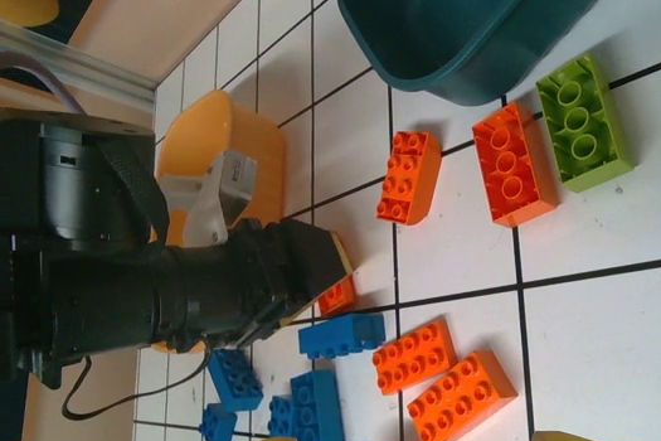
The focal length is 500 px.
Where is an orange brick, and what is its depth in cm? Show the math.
Location: (474, 388)
Edges: (442, 376), (477, 425)
Span in pixels = sqrt((477 - 442)^2 + (425 - 376)^2) = 60 px
Actual span: about 3.3 cm
Distance from the camera = focal length * actual span / span in pixels = 500 * 3.3 / 60 = 27.5 cm
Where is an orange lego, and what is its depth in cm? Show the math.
Location: (516, 168)
Edges: (499, 110), (529, 219)
Span in pixels = sqrt((529 - 499)^2 + (219 - 110)^2) = 113 px
Actual span: about 6.8 cm
Distance from the camera = focal length * actual span / span in pixels = 500 * 6.8 / 113 = 30.1 cm
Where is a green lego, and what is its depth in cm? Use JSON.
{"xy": [588, 143], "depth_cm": 25.5}
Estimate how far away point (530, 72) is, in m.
0.301
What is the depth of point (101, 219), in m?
0.234
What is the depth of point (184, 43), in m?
0.718
